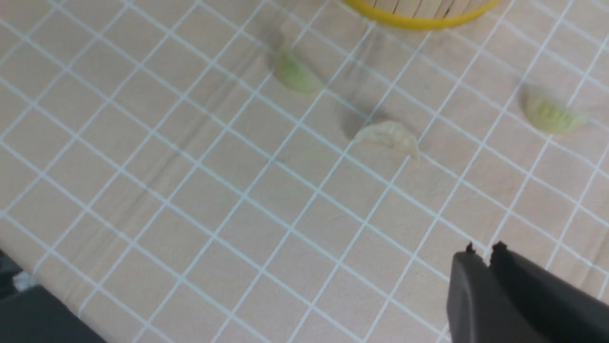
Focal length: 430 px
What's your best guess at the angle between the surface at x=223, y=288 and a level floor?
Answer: 0°.
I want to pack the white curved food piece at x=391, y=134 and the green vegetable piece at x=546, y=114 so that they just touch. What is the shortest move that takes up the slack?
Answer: 0.108 m.
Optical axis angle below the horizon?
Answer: 74°.
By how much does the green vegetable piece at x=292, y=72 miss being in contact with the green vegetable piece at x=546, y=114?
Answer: 0.184 m.
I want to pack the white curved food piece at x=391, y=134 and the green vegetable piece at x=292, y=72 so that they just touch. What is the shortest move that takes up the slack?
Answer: 0.057 m.
